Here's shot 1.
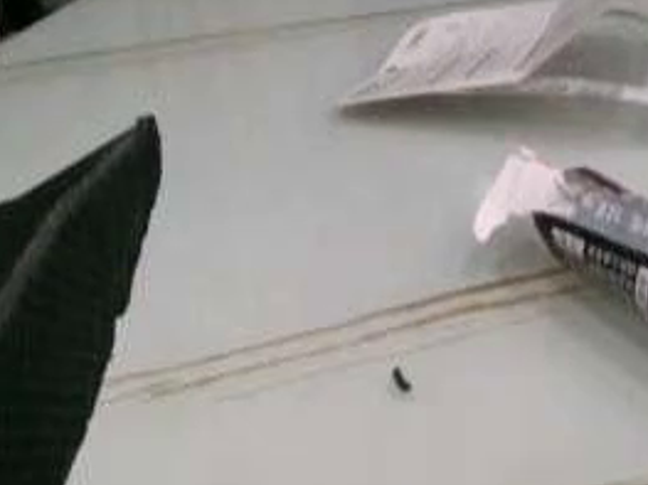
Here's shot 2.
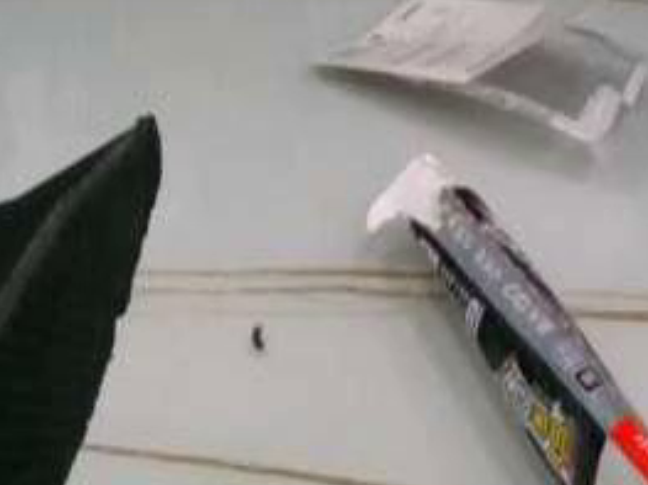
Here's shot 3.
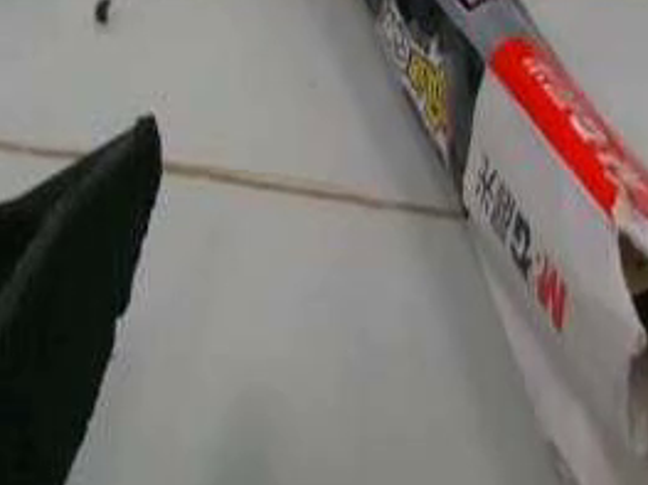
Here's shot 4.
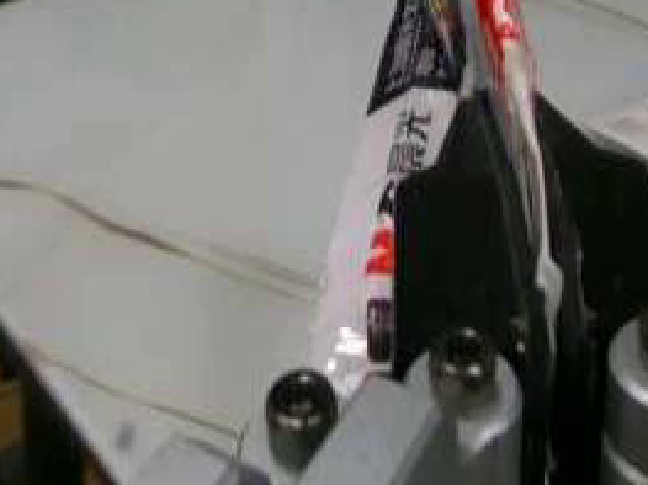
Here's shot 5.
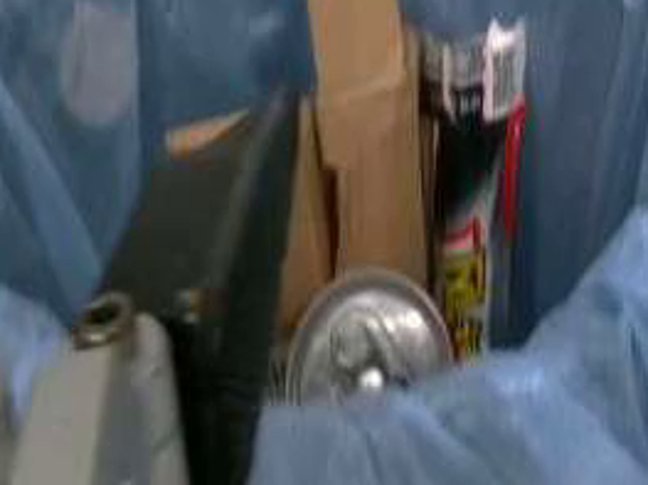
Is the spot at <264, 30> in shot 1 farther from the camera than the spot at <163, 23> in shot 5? Yes.
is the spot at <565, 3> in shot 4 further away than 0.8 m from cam No.
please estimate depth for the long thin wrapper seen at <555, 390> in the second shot Roughly 0.212 m.
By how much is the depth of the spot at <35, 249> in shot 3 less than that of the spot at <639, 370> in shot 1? 0.141 m.
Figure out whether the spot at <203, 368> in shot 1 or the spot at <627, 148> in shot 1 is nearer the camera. The spot at <203, 368> in shot 1.
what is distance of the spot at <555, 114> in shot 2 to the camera Roughly 0.354 m.
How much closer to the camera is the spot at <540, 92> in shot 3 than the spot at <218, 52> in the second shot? 0.375 m.
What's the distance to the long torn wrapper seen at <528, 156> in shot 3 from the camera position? Roughly 0.112 m.
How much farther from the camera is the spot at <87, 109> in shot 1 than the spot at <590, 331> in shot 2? 0.262 m.
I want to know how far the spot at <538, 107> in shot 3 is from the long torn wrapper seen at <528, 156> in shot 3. Roughly 0.006 m.
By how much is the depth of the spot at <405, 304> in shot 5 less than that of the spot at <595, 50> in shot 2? 0.164 m.
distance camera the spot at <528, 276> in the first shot Roughly 0.280 m.
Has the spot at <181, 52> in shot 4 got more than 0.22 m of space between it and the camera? Yes.
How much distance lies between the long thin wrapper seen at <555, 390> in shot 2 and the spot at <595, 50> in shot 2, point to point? Roughly 0.252 m.
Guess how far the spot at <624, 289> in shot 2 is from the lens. Roughly 0.283 m.
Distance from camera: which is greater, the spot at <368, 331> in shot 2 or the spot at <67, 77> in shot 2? The spot at <67, 77> in shot 2.
